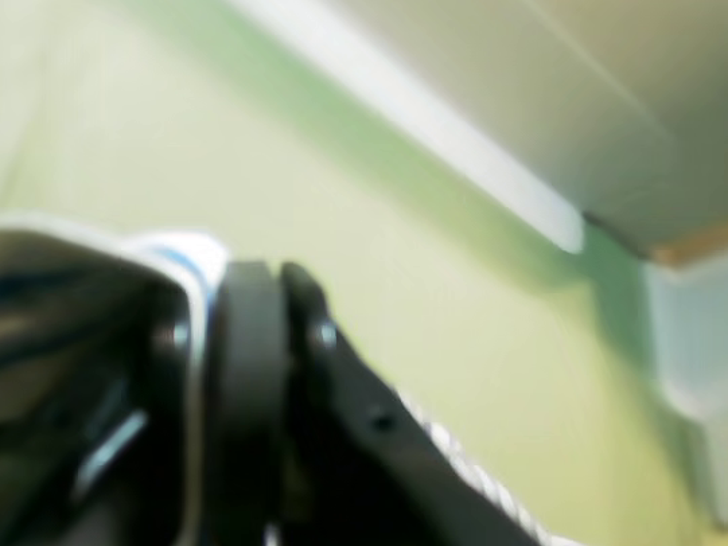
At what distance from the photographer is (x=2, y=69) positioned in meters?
0.35

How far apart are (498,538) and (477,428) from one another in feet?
1.47

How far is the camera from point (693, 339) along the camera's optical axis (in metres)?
0.72

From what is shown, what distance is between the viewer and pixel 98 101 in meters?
0.38

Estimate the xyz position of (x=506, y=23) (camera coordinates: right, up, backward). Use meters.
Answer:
(0.094, 0.171, -0.560)

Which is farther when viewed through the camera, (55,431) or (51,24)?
(51,24)

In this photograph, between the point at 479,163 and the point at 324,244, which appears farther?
the point at 479,163

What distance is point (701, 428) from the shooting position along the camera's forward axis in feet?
2.28

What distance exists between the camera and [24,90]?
35.2cm

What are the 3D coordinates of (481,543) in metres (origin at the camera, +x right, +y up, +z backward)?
(0.011, -0.025, -0.069)

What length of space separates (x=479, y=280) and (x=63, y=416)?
508mm

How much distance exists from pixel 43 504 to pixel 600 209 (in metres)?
0.69

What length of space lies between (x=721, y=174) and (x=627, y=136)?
0.10 m

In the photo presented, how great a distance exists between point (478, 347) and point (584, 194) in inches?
8.98

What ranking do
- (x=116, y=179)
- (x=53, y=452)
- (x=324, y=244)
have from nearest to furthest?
(x=53, y=452) < (x=116, y=179) < (x=324, y=244)

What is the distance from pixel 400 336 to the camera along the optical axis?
48.5 centimetres

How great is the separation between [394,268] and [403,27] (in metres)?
0.18

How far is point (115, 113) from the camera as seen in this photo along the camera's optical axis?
0.39 meters

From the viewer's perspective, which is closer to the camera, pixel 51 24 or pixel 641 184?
pixel 51 24

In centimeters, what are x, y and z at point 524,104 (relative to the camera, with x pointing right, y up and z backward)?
(11.8, 12.8, -61.9)

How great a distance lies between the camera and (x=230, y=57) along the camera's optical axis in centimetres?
46.9

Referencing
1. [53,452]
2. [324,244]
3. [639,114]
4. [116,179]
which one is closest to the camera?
[53,452]

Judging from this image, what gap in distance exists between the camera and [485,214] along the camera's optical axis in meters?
0.62
